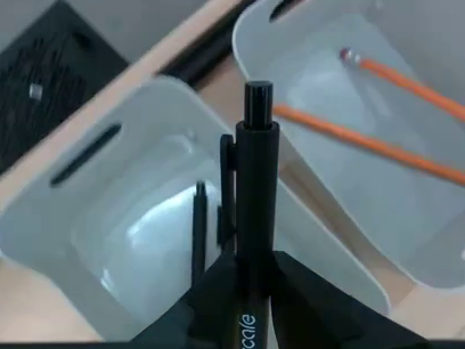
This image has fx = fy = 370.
Operator: For a student exercise: find the displacement, in the gripper frame, from the fingertips to the black pen at (251, 189). In mm, please. A rough figure will do. Return JSON. Use signs: + is right and up and forward.
Robot: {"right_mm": -2, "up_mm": 28, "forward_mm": -11}
